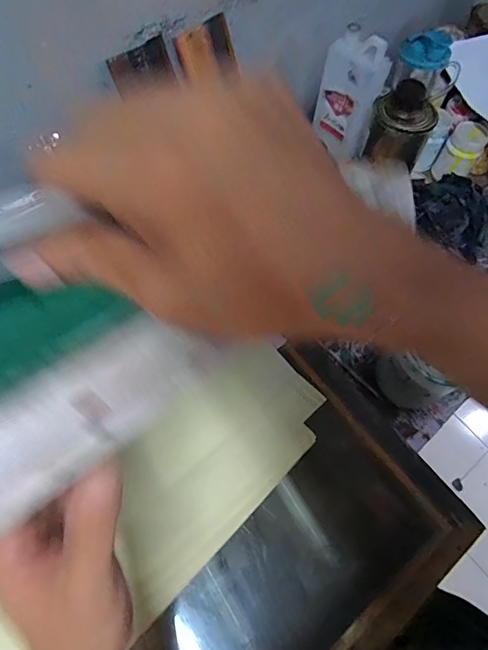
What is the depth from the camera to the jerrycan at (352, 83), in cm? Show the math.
Edge pixels: (375, 34), (331, 154)
Real span across the view ≈ 22.4 cm
Span in pixels = √((375 − 331)² + (154 − 34)²) = 128 px
Focal length ≈ 420 px
Depth = focal length × real span / span in pixels = 420 × 22.4 / 128 = 73.5 cm
